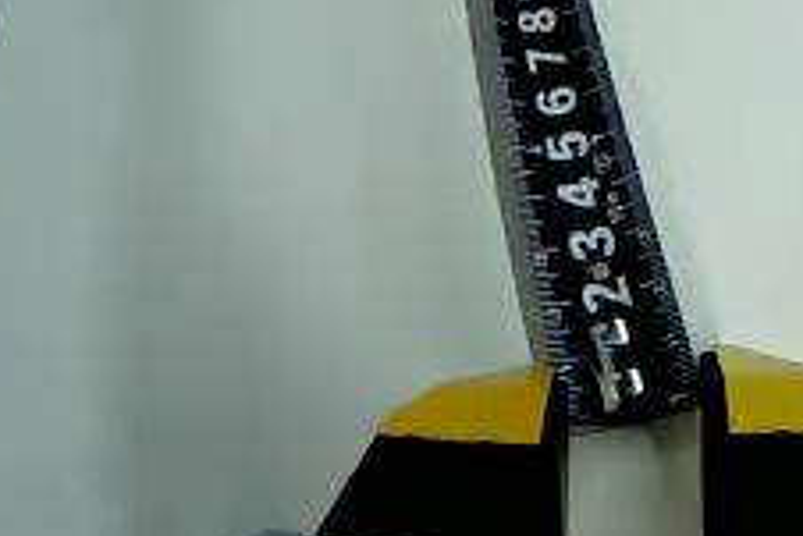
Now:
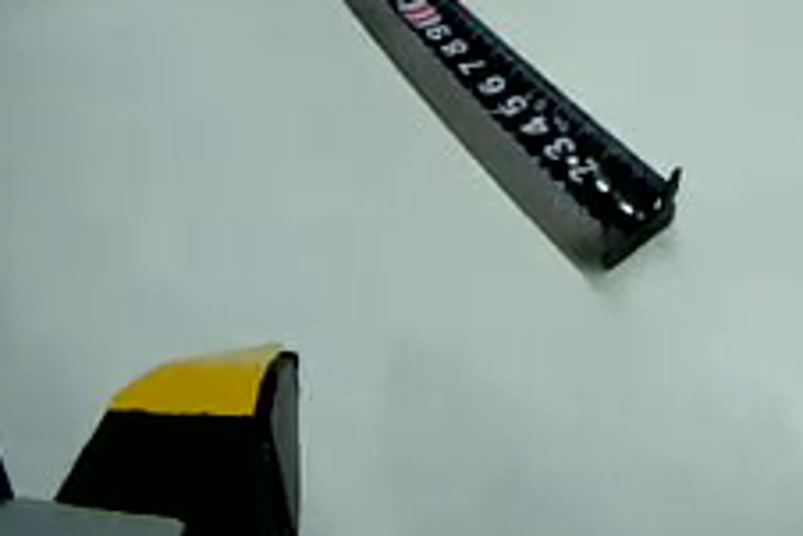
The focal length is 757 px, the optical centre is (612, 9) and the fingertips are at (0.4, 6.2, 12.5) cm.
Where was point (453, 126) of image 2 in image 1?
[483, 94]
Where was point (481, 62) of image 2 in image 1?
[554, 26]
